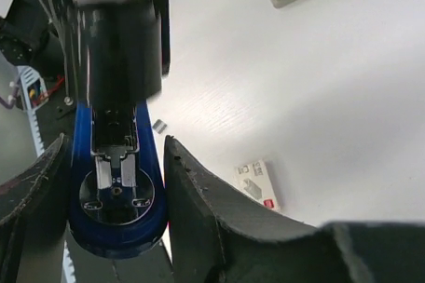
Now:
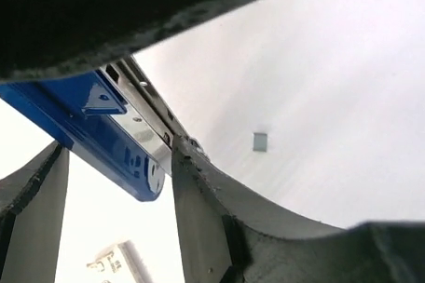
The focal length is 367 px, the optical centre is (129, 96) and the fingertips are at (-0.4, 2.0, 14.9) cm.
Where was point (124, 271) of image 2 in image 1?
[264, 175]
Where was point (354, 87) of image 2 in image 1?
out of view
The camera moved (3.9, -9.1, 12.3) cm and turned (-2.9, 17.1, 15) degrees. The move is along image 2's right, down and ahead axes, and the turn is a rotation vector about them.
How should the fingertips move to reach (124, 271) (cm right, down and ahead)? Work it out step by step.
In image 1: (264, 175)
Lens distortion: small
With the camera's turn undone = (264, 175) rotated by (2.9, -17.1, -15) degrees = (161, 130)
Disparity in y = 130 − 271 = -141 px
Pixels from centre = 130 − 96 = 34 px
Depth = (focal length × move down − pixels from centre × move ahead) / disparity = (367 × (-9.1) − 34 × 12.3) / (-141) = (-3339.7 − 418.2) / (-141) = -3757.9 / (-141) = 26.7 cm
Right of the camera ≈ -0.4 cm
Down from the camera ≈ 12.9 cm
From the fingertips = (right, down, depth) − fingertips = (-0.4, 12.9, 26.7) − (-0.4, 2.0, 14.9) = (0.0, 10.9, 11.8) cm
Between the fingers? no
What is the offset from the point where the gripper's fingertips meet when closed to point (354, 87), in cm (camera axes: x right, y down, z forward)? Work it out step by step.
In image 1: out of view, so can't triangulate
Estimated depth ≈ 25.6 cm
Right of the camera ≈ 15.9 cm
Down from the camera ≈ -0.6 cm
From the fingertips = (right, down, depth) − fingertips = (15.9, -0.6, 25.6) − (-0.4, 2.0, 14.9) = (16.3, -2.6, 10.7) cm
Between the fingers? no
